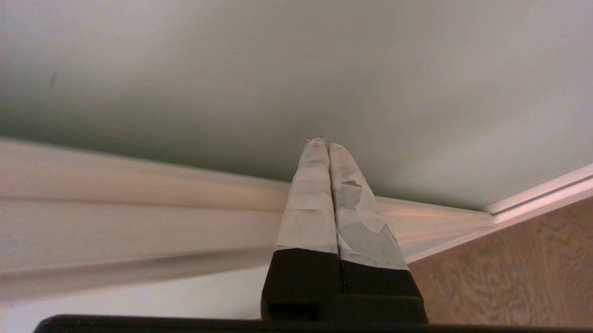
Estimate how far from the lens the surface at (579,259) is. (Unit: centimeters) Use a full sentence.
The surface at (579,259) appears at a camera distance of 62.7 cm.
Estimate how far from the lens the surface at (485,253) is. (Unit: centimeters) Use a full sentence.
The surface at (485,253) appears at a camera distance of 72.5 cm.
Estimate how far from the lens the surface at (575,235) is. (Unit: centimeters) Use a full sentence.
The surface at (575,235) appears at a camera distance of 63.6 cm.
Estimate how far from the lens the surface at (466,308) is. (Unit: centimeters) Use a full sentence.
The surface at (466,308) appears at a camera distance of 72.8 cm.
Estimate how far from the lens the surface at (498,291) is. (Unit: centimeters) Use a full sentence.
The surface at (498,291) appears at a camera distance of 69.8 cm.
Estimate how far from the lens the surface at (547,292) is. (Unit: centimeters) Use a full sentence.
The surface at (547,292) appears at a camera distance of 64.8 cm.
